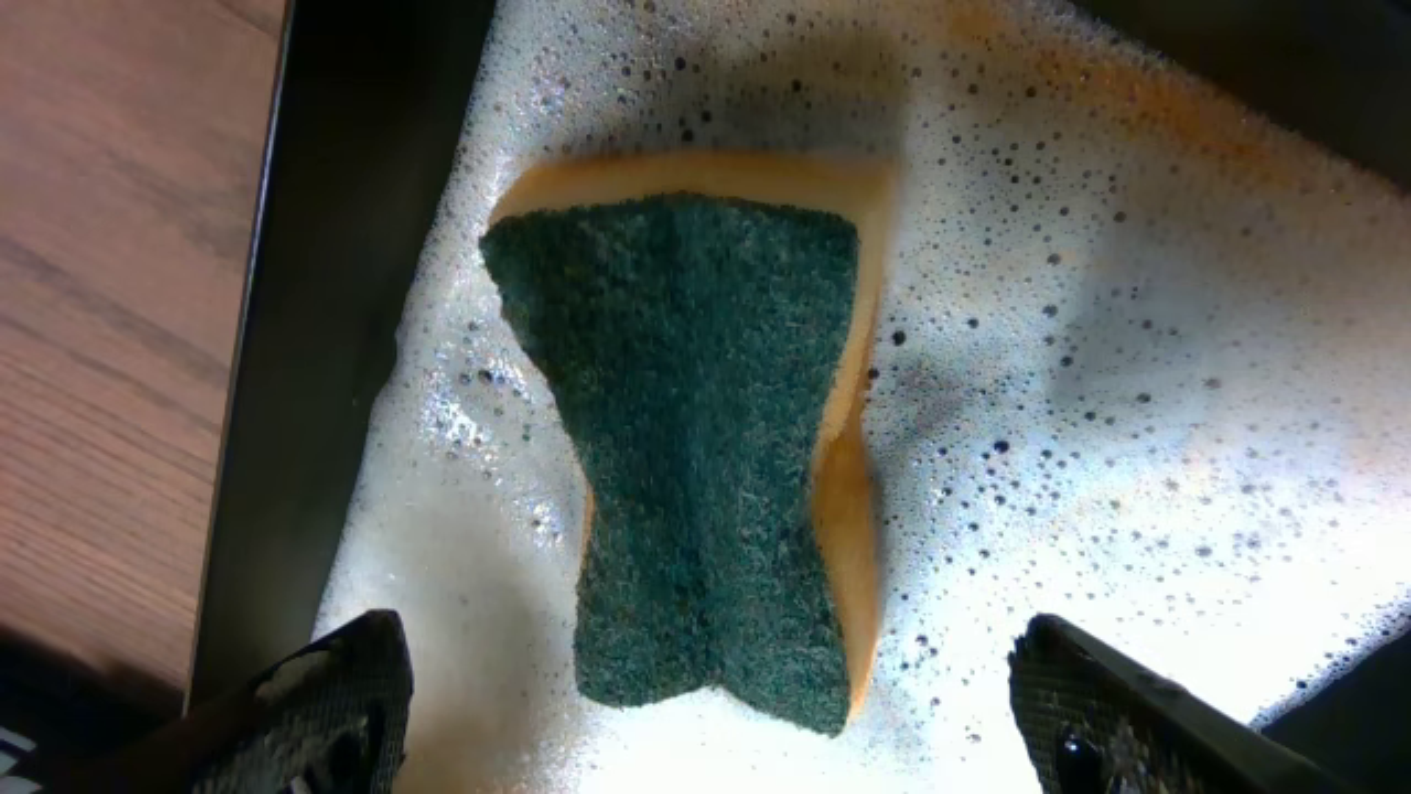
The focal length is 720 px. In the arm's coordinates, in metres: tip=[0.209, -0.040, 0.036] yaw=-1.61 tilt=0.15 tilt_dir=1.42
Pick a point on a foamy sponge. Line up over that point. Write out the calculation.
Foamy sponge: at (695, 444)
Going straight down, the gripper lands at: (719, 569)
Offset right in the picture ~ -0.005 m
Offset up in the picture ~ 0.020 m
Picture right, in the arm's axes = (cos(yaw), sin(yaw)) = (cos(-1.61), sin(-1.61)) = (-0.039, -0.999)
Picture up, in the arm's axes = (-sin(yaw), cos(yaw)) = (0.999, -0.039)
Move = offset right * picture right + offset up * picture up = -0.005 * (-0.039, -0.999) + 0.020 * (0.999, -0.039) = (0.020, 0.004) m
Target = tip + move = (0.209, -0.040) + (0.020, 0.004) = (0.229, -0.036) m
Length of the move = sqrt(0.020**2 + 0.004**2) = 0.02040 m
Lined up to begin with (within 0.02 m)? 0.02040 >= 0.02, so no
